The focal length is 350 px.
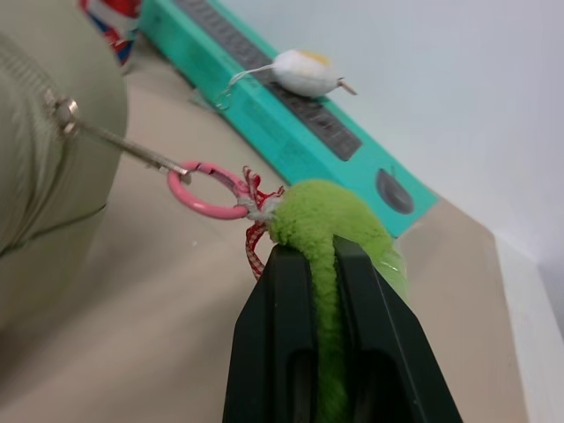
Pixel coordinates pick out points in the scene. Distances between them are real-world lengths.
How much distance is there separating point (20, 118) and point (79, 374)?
137mm

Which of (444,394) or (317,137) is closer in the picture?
(444,394)

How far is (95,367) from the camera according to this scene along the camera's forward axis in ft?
0.587

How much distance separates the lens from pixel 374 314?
65 mm

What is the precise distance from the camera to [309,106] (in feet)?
1.398

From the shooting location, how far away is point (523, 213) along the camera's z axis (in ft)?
1.823

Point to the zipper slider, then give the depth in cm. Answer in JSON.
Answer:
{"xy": [62, 109], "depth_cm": 10.5}

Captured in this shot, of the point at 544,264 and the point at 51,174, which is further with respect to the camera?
the point at 544,264

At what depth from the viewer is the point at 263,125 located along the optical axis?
1.198 feet

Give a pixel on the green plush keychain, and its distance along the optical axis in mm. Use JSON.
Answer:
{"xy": [339, 220], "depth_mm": 95}

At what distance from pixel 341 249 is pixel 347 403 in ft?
0.105

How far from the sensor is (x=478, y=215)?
1.913 feet

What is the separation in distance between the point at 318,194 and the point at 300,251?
23mm

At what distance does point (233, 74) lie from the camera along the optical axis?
0.378m

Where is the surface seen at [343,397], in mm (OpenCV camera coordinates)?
(12, 36, 66)

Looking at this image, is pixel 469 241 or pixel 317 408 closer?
pixel 317 408

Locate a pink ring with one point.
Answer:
(208, 189)

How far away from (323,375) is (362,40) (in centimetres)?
56.6

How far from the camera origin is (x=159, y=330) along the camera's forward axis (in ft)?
0.679

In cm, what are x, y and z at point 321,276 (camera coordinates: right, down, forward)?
(0.9, 1.4, 7.7)
